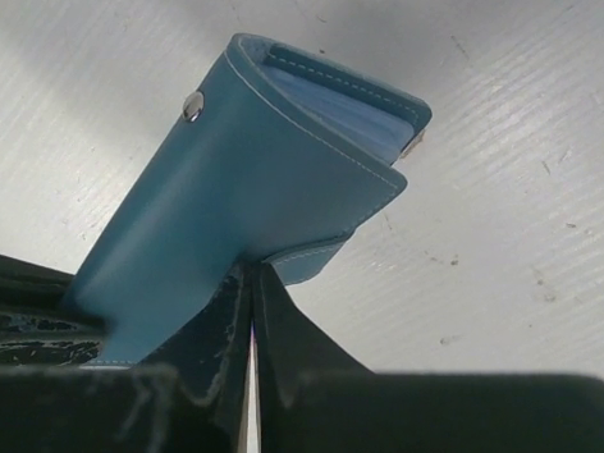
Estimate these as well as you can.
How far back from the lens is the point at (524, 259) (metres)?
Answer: Roughly 0.238 metres.
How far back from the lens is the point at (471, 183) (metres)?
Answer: Roughly 0.228 metres.
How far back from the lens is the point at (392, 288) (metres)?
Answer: Roughly 0.258 metres.
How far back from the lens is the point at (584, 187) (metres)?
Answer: Roughly 0.220 metres.
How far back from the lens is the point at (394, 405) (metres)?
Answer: Roughly 0.033 metres.
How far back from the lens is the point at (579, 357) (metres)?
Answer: Roughly 0.255 metres.
